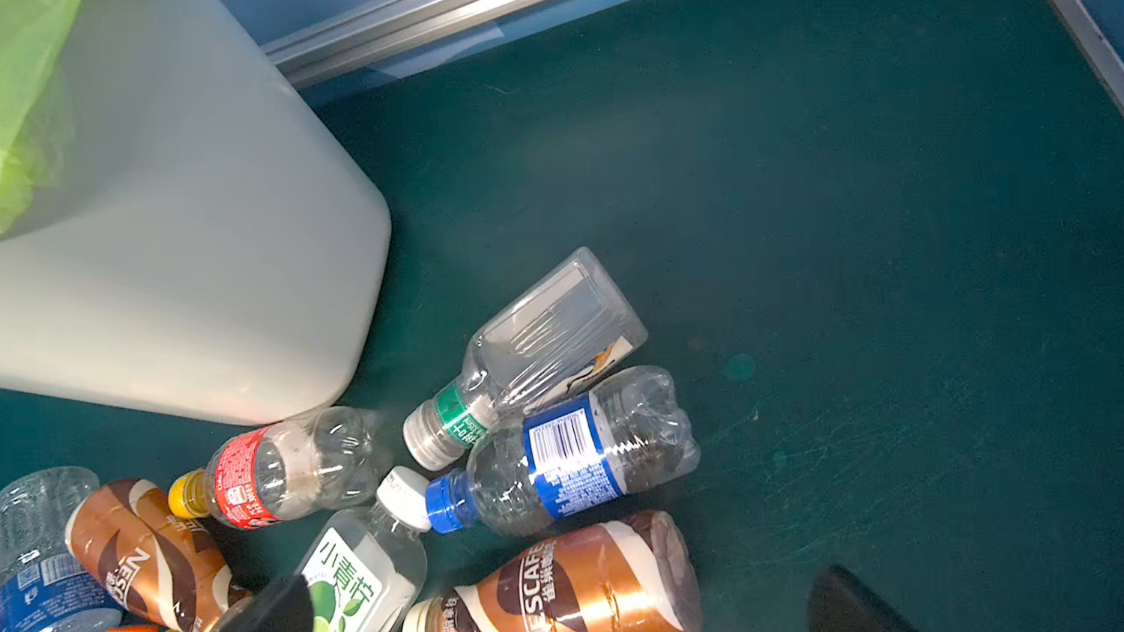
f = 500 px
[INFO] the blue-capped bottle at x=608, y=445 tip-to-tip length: 6 inches
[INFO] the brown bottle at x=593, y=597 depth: 9 inches
